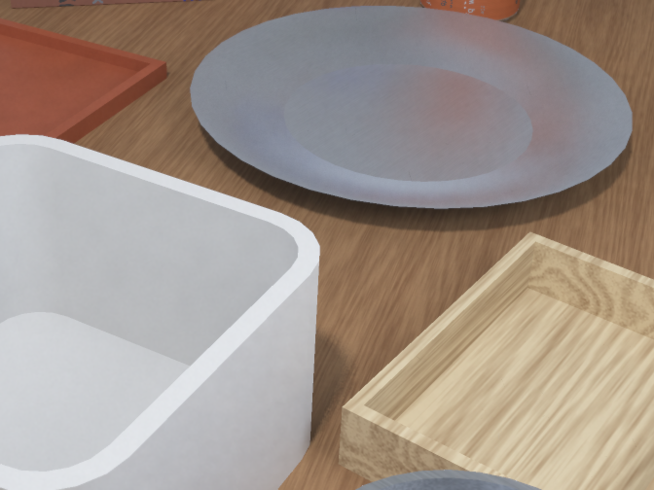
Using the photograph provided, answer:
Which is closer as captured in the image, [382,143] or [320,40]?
[382,143]

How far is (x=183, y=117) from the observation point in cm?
65.2

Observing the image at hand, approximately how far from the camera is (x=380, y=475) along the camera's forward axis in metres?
0.424

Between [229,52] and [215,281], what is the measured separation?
10.59 inches

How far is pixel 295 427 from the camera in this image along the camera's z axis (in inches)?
16.54

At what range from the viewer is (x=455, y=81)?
27.36 inches

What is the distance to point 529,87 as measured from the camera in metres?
0.683

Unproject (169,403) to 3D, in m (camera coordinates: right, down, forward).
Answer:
(-0.044, 0.045, 0.335)

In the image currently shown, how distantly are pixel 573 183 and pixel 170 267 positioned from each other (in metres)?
0.218

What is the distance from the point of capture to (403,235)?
1.848 feet

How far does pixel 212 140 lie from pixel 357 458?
0.254 meters

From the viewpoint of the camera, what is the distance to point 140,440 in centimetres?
32.2

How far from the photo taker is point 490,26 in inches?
28.64

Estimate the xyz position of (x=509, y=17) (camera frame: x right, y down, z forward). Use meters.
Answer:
(0.119, -0.148, 0.778)

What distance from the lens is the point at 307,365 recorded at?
16.23 inches

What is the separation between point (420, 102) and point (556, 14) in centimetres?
17.7

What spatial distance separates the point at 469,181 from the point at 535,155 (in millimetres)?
47

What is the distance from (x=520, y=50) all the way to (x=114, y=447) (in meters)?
0.459

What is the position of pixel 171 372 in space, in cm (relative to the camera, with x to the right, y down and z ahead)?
(-6.1, 5.0, 46.9)
